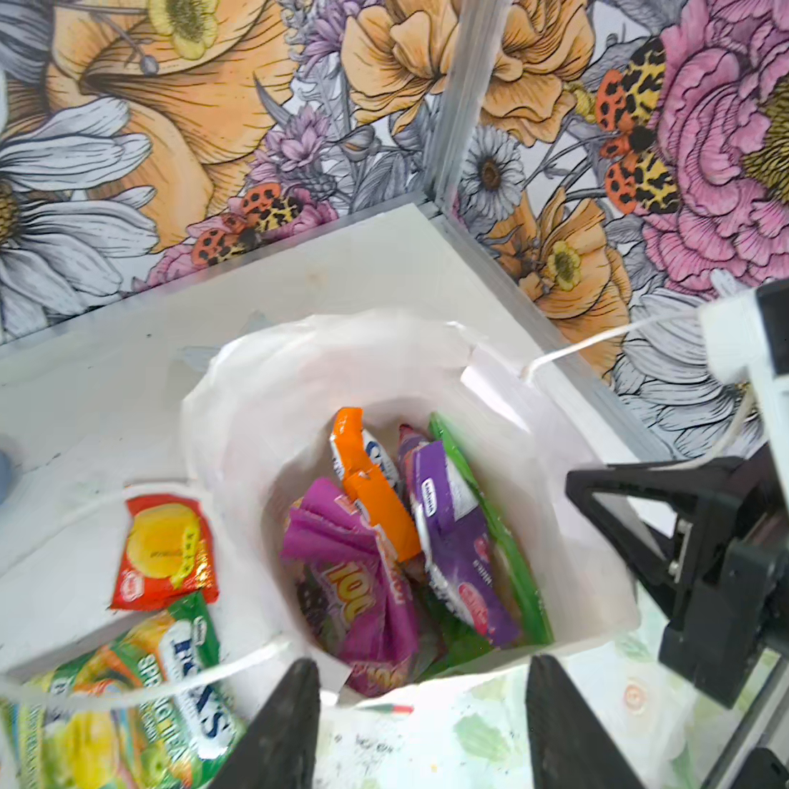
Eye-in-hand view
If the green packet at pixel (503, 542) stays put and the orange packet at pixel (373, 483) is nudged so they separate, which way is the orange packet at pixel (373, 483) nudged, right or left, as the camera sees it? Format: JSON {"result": "left"}
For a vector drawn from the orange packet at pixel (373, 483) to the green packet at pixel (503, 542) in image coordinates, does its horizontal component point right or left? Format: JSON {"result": "right"}
